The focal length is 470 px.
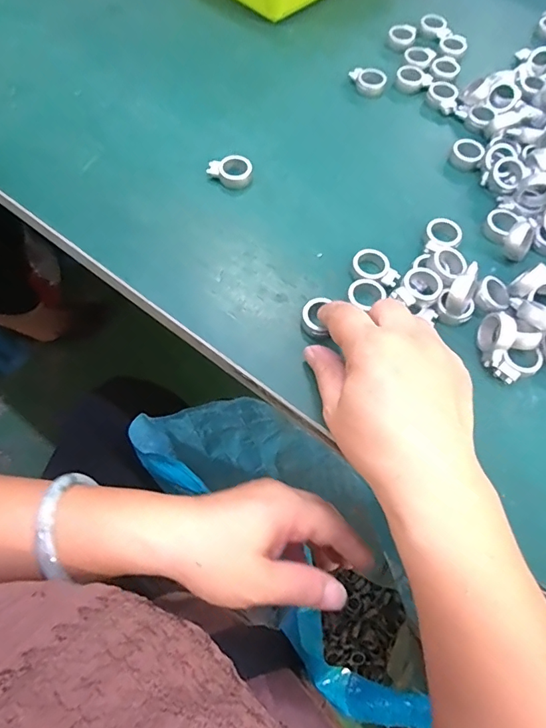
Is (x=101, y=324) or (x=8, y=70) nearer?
(x=8, y=70)

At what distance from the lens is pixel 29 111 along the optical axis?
39.5cm

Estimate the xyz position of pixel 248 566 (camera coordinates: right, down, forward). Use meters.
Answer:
(-0.013, 0.107, 0.245)

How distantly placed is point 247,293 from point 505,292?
177 millimetres

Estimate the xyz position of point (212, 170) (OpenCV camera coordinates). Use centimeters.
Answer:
(-4.7, -15.0, 36.3)

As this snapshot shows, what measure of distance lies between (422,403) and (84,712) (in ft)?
0.604

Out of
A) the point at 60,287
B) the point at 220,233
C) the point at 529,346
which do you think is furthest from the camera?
the point at 60,287

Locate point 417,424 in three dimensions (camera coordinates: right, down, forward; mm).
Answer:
(68, 28, 219)

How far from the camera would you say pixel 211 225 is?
0.361 m

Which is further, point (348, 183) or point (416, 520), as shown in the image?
point (348, 183)

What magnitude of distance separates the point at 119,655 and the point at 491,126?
17.61 inches

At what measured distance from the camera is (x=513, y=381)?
295 mm

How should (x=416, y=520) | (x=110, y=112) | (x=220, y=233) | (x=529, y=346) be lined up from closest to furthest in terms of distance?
1. (x=416, y=520)
2. (x=529, y=346)
3. (x=220, y=233)
4. (x=110, y=112)

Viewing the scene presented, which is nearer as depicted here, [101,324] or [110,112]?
[110,112]

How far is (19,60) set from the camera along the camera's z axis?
0.414m

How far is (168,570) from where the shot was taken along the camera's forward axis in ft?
0.786

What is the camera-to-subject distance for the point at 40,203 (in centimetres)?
35.5

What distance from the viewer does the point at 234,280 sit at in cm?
33.8

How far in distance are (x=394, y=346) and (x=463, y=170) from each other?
0.235 m

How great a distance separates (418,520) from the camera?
0.689 ft

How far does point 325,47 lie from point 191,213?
241mm

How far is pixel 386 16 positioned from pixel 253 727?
59.3 cm

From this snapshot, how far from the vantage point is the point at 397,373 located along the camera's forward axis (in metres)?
0.223
